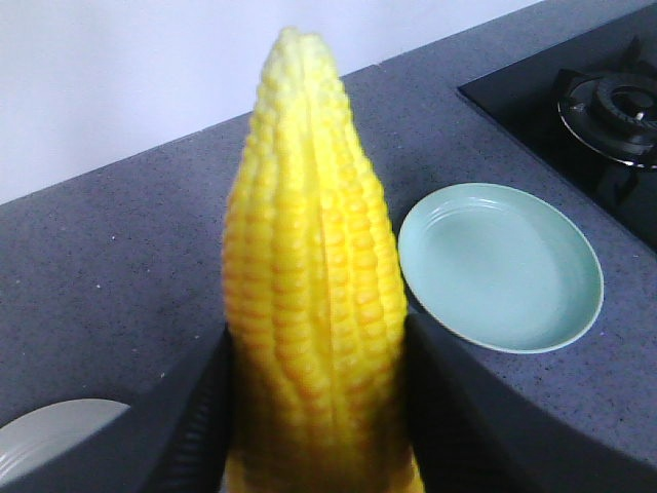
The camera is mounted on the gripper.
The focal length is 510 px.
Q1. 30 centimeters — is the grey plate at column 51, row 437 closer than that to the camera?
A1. No

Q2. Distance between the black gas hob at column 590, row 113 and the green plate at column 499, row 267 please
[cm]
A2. It comes to 27.8 centimeters.

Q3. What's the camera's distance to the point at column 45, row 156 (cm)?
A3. Around 53.7 centimeters.

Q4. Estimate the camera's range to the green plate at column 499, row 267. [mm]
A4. That's 512 millimeters.

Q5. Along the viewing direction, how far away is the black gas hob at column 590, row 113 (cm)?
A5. Somewhere near 64.5 centimeters.

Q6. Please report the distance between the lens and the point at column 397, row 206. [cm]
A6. I'd say 56.3 centimeters.

